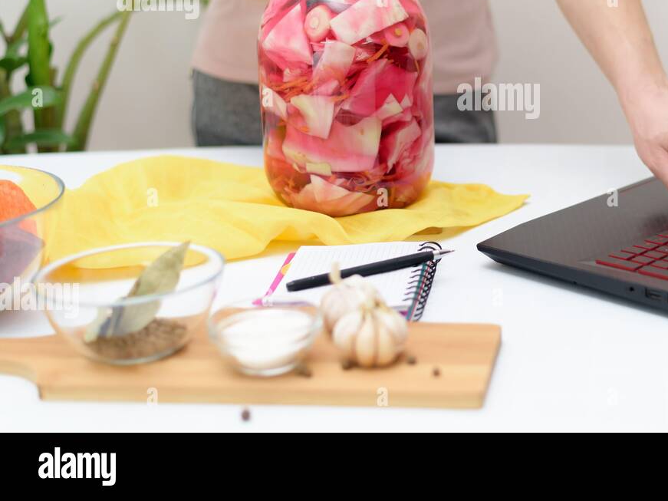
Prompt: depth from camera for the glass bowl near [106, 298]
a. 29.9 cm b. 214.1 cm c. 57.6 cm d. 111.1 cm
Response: d.

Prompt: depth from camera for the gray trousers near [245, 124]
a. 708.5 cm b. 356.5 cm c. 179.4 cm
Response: c.

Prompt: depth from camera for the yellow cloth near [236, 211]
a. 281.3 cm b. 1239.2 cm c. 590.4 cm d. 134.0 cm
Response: d.

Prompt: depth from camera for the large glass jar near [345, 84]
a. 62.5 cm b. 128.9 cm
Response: b.

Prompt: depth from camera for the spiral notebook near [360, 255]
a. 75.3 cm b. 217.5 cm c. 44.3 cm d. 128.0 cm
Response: d.

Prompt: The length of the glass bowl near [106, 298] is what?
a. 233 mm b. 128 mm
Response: b.

